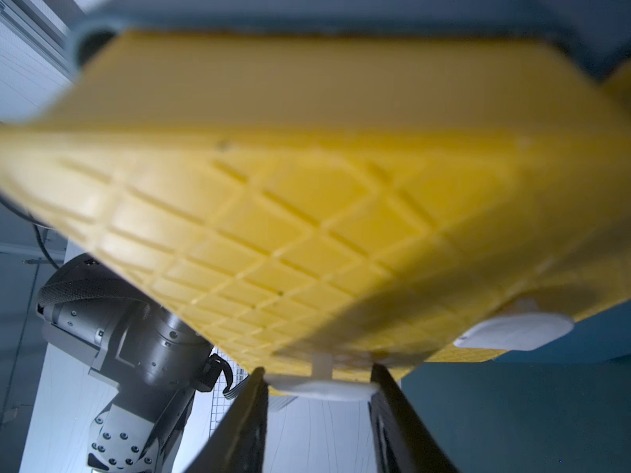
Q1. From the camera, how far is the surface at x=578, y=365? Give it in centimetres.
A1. 19.8 cm.

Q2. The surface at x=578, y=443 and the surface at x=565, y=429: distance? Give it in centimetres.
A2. 1.1 cm.

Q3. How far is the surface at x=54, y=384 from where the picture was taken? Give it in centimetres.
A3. 72.2 cm.

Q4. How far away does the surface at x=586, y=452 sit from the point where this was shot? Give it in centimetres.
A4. 19.1 cm.

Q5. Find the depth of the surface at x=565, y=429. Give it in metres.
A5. 0.206 m.

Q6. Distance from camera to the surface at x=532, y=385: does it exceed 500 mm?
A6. No.

